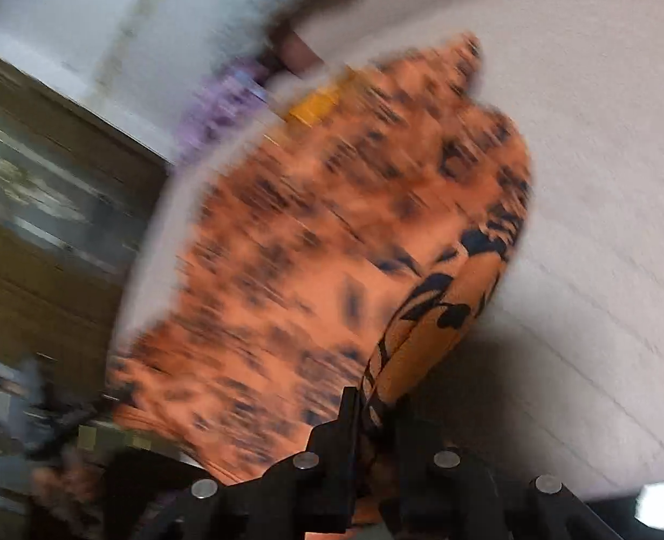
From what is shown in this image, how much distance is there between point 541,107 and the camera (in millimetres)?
191

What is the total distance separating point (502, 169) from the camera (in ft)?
0.626

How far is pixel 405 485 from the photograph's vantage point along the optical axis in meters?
0.066

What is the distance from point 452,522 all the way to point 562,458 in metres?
0.089

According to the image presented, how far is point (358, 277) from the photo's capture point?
21.7cm

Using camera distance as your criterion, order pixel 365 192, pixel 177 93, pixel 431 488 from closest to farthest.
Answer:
1. pixel 431 488
2. pixel 365 192
3. pixel 177 93

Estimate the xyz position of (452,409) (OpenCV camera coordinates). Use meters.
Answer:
(0.059, 0.069, 0.146)

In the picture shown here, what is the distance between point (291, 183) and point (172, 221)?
0.505m

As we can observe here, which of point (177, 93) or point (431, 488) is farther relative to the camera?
point (177, 93)

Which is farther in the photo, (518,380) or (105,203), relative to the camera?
(105,203)

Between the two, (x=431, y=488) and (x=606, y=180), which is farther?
(x=606, y=180)

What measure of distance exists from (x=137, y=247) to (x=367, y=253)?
50.20 inches

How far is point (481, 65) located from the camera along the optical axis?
263mm

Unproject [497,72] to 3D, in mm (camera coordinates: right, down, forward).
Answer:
(147, -194, 244)

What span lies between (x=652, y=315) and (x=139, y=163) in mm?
1592

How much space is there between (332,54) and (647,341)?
0.735 m

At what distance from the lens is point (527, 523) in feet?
0.162

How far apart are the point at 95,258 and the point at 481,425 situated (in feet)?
4.439

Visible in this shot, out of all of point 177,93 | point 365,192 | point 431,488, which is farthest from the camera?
point 177,93

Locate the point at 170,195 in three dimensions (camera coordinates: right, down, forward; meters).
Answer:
(-0.478, -0.229, 0.876)

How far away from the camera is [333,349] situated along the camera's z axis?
20.2 cm

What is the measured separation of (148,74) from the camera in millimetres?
988

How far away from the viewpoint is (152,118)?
3.943 ft
